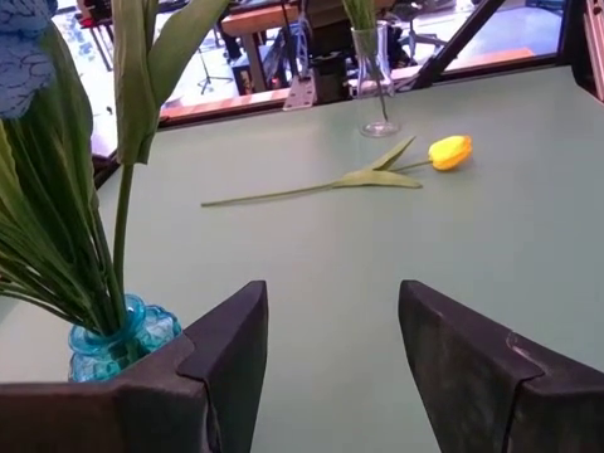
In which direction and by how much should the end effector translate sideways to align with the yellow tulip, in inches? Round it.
right: 6 inches
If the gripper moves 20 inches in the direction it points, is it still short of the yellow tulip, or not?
no
